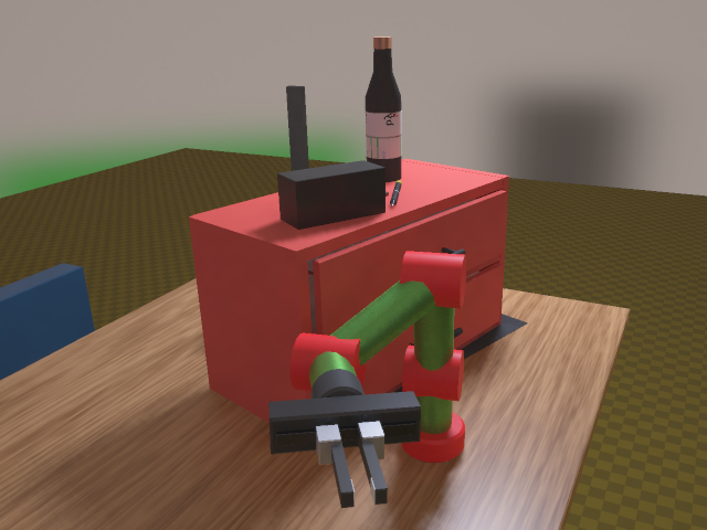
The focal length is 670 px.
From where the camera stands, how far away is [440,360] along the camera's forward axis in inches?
32.83

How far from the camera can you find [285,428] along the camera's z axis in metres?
0.614

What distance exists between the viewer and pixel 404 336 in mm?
1006

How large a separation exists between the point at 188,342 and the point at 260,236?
0.428 meters

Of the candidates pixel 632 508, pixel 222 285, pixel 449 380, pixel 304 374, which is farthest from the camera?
pixel 632 508

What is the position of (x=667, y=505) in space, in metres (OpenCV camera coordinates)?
(0.924, 0.707, 1.934)

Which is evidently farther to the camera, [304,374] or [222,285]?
[222,285]

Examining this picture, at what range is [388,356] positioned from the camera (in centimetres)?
98.7

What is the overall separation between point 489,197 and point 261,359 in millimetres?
458

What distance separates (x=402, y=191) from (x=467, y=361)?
0.308 meters

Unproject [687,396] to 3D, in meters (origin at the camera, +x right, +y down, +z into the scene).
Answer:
(1.250, 0.494, 2.459)

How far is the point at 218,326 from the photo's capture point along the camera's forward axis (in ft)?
3.266

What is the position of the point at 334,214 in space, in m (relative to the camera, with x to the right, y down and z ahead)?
(-0.026, -0.069, 0.917)

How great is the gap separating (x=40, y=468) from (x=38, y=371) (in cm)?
28.4

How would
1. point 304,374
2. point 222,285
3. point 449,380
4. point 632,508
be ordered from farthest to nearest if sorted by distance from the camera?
point 632,508 > point 222,285 > point 449,380 > point 304,374

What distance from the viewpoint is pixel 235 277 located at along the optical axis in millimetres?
926

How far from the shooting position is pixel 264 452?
911 mm

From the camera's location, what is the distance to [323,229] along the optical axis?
0.897 m

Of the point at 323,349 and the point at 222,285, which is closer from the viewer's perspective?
the point at 323,349

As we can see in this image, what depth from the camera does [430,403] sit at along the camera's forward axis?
860 mm

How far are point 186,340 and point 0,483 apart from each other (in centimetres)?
41.0

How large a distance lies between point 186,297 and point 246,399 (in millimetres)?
474
